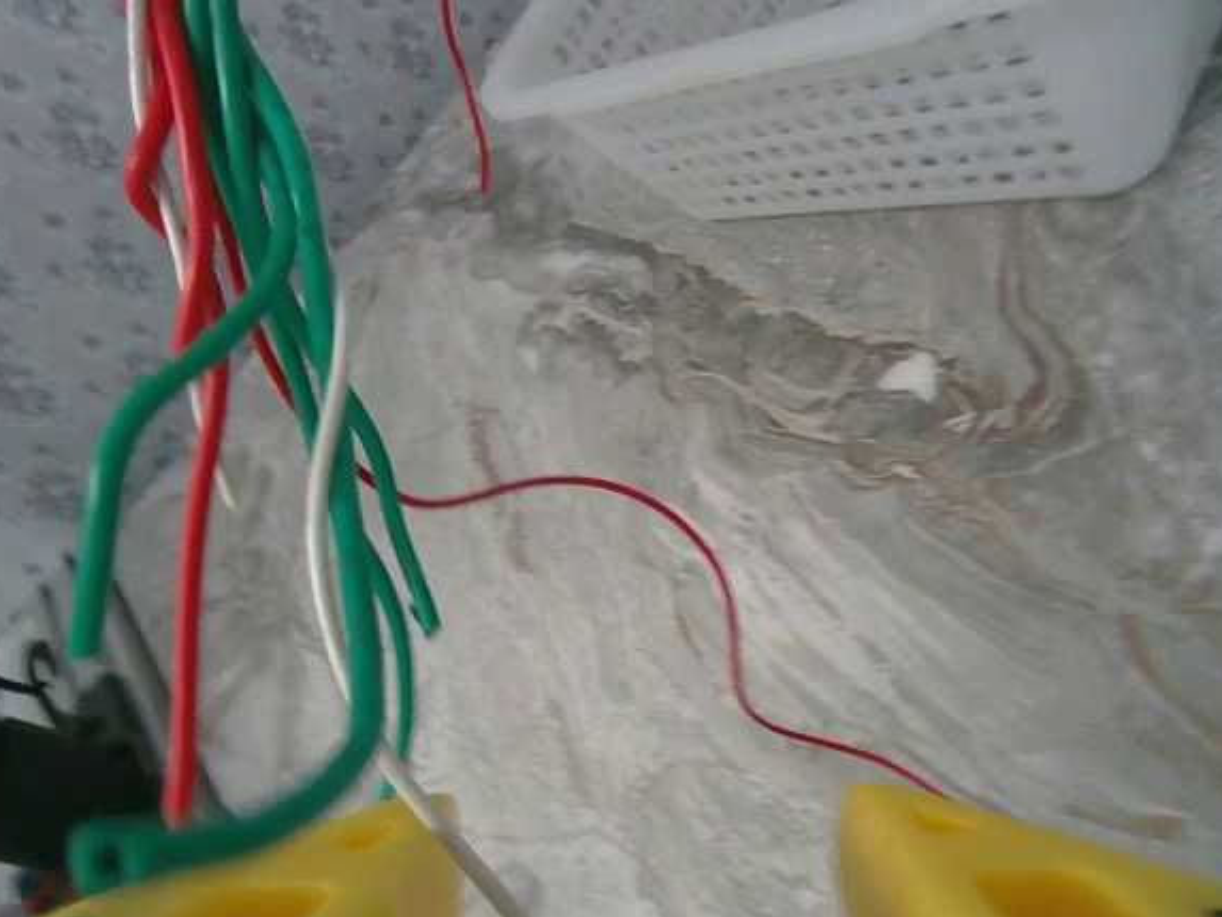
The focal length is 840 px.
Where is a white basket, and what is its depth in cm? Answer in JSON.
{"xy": [747, 107], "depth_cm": 27.0}
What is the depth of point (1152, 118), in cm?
23.2
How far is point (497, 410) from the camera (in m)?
0.407
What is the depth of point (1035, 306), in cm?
26.3
